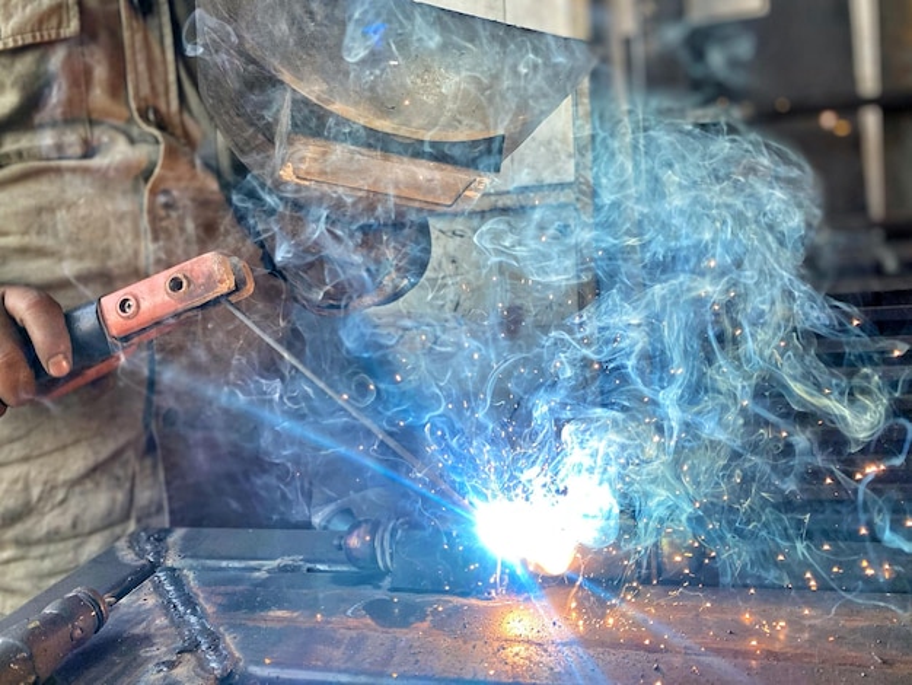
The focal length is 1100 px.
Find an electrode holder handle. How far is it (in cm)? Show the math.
Position in the image: (140, 316)
Edges: (35, 375), (242, 261)
Span in the image = √((242 − 35)² + (375 − 261)²) = 236 px
Real span ≈ 16.0 cm
Distance = focal length × real span ÷ span in the image = 1100 × 16.0 ÷ 236 = 74.6 cm
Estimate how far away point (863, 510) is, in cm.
72.1
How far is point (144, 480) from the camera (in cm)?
99.3
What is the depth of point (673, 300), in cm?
82.9
